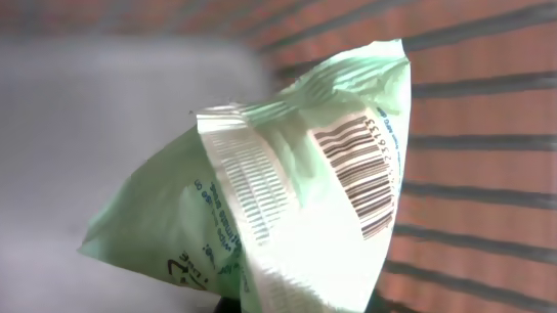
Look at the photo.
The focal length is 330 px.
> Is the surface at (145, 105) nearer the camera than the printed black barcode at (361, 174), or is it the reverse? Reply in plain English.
It's the printed black barcode at (361, 174).
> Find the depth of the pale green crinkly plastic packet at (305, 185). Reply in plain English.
That's 70mm.
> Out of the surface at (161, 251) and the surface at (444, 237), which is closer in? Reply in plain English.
The surface at (161, 251), by the look of it.
